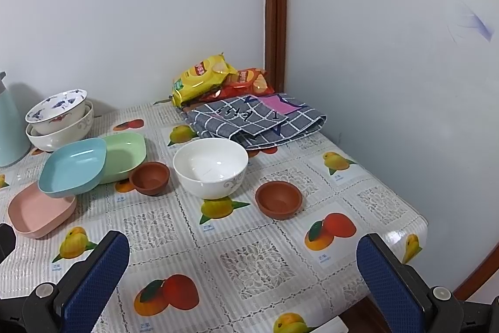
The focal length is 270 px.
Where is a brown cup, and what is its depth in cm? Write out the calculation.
Position in the image: (280, 199)
Edges: (256, 200), (302, 200)
Apparent span = 302 − 256 = 46 px
Actual span ≈ 7.1 cm
Depth = focal length × actual span ÷ apparent span = 270 × 7.1 ÷ 46 = 41.7 cm
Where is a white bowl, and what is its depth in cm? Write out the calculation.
Position in the image: (210, 165)
Edges: (174, 168), (245, 168)
Apparent span = 245 − 174 = 71 px
Actual span ≈ 11.6 cm
Depth = focal length × actual span ÷ apparent span = 270 × 11.6 ÷ 71 = 44.1 cm
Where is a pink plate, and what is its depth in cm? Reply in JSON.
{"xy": [36, 213], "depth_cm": 38.0}
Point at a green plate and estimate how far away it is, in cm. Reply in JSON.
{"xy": [125, 156], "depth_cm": 53.0}
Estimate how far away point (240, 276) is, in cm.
32.1
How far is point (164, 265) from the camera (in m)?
0.329
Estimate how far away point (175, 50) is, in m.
0.732
